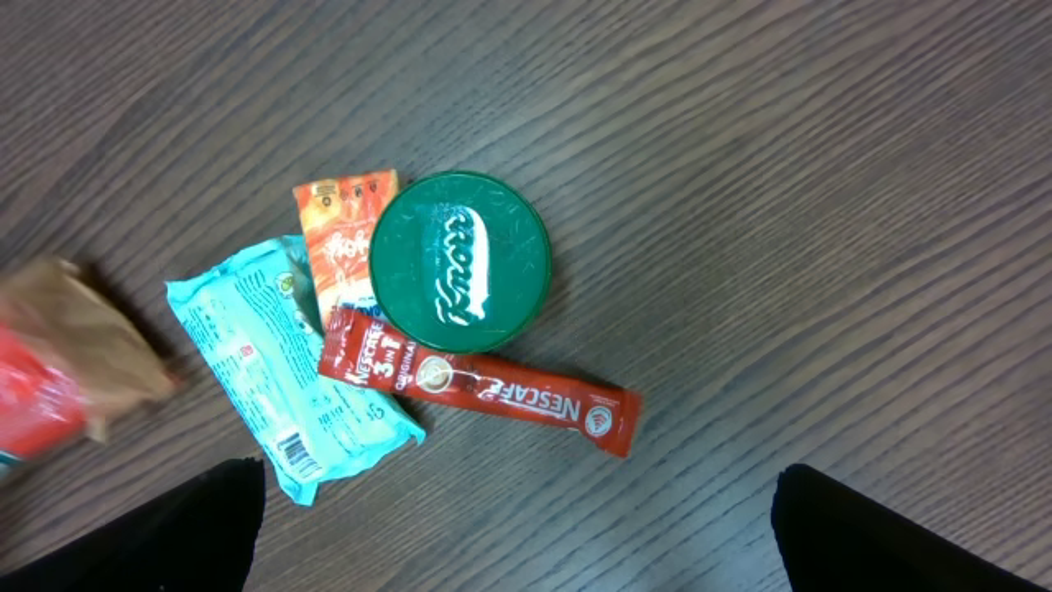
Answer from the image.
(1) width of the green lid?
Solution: 6.5 cm
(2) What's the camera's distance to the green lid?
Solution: 19.0 cm
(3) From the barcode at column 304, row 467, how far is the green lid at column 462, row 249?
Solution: 15.4 cm
